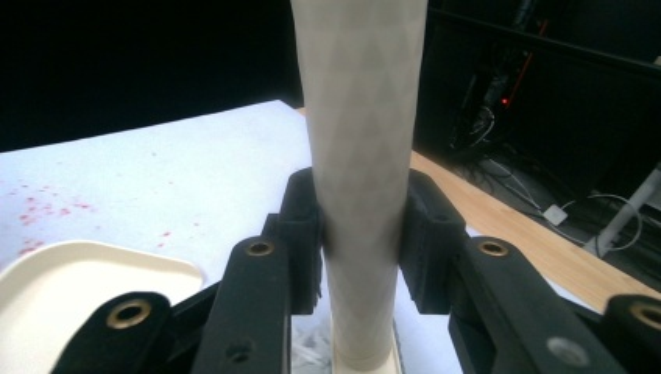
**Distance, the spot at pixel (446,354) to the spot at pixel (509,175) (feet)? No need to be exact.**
6

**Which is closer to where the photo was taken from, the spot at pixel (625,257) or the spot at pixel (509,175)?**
spot at pixel (625,257)

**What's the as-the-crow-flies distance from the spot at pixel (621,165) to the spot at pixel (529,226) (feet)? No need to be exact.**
4

